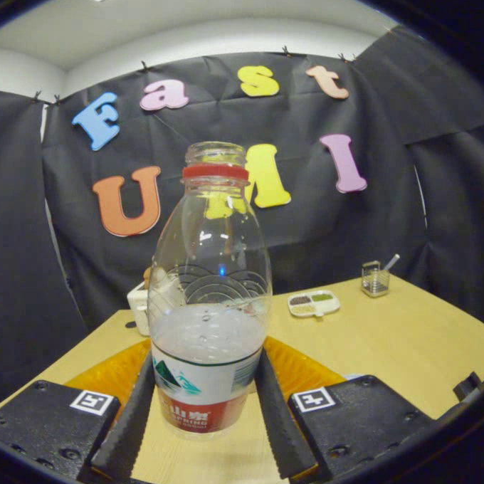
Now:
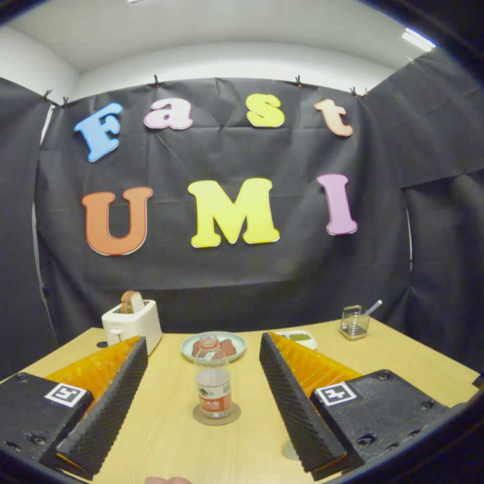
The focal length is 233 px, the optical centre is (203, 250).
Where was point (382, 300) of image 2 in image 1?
[400, 254]
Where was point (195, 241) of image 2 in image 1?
[208, 214]
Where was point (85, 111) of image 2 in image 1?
[80, 104]
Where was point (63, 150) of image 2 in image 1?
[65, 144]
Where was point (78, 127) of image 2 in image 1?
[76, 120]
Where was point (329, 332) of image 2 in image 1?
[350, 290]
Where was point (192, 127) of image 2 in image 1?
[189, 104]
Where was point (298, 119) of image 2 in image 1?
[293, 86]
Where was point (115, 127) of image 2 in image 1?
[113, 115]
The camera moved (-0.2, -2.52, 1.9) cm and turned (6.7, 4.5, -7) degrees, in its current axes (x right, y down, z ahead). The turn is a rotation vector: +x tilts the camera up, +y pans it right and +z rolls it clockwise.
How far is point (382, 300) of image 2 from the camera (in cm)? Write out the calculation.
Match in image 1: (400, 254)
Lens distortion: too large to triangulate
Depth by eye: about 85.1 cm
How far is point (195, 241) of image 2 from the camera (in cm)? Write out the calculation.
Match in image 1: (208, 214)
Lens distortion: too large to triangulate
Depth by eye: about 88.0 cm
